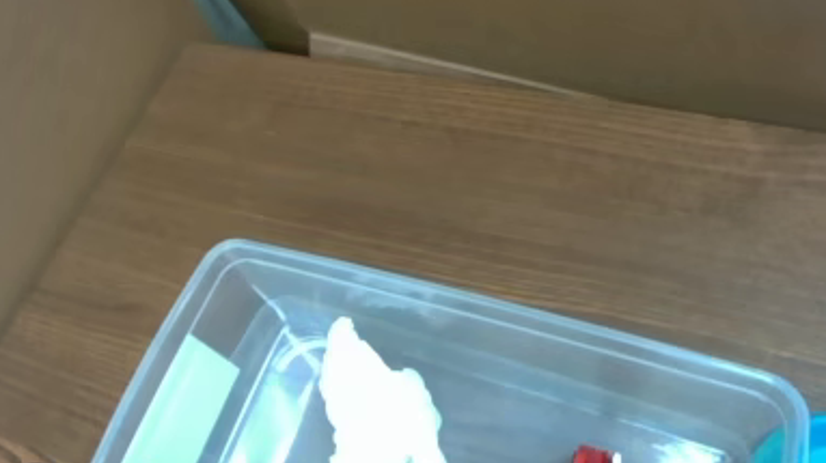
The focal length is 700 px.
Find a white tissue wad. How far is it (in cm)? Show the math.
Location: (380, 408)
Opposite edges: (328, 416), (440, 423)
Size in pixels = sqrt((440 - 328)**2 + (423 - 416)**2) = 112 px
Physical size ~ 6.4 cm
Depth = focal length * physical size / size in pixels = 700 * 6.4 / 112 = 40.0 cm
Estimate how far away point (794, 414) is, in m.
0.29
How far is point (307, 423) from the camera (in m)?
0.45
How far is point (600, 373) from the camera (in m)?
0.37
